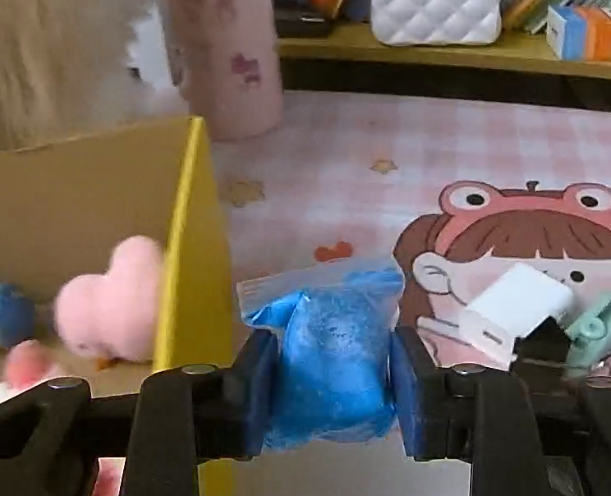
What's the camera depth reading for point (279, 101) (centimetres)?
54.8 centimetres
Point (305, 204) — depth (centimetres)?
45.8 centimetres
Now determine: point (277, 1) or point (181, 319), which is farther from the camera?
point (277, 1)
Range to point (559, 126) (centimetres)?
52.4 centimetres
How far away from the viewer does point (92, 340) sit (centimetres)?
32.5 centimetres
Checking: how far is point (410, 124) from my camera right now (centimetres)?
54.4 centimetres
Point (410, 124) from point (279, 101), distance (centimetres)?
12.1 centimetres
